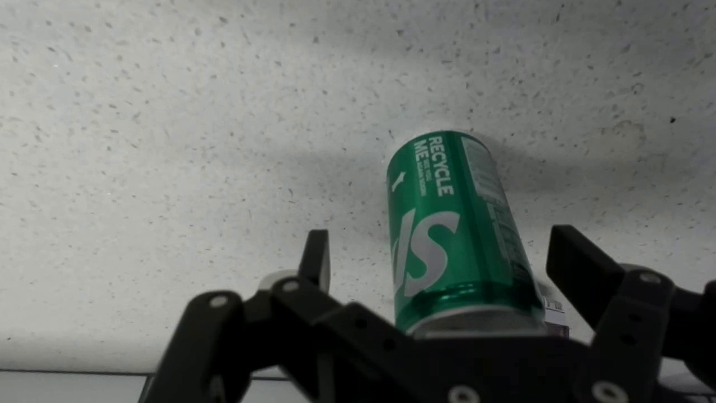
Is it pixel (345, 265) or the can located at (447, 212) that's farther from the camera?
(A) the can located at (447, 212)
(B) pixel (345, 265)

B

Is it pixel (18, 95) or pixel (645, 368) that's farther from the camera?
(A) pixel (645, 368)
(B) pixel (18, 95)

B

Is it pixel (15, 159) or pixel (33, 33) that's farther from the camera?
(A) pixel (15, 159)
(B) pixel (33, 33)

A

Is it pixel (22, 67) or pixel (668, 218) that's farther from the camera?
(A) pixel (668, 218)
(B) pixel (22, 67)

A

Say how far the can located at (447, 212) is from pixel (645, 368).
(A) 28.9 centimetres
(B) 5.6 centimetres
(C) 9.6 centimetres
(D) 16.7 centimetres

C

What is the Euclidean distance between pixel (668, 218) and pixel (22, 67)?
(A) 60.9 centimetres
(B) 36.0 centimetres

B

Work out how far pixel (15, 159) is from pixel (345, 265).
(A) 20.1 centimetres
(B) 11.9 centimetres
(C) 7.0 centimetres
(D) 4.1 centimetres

A

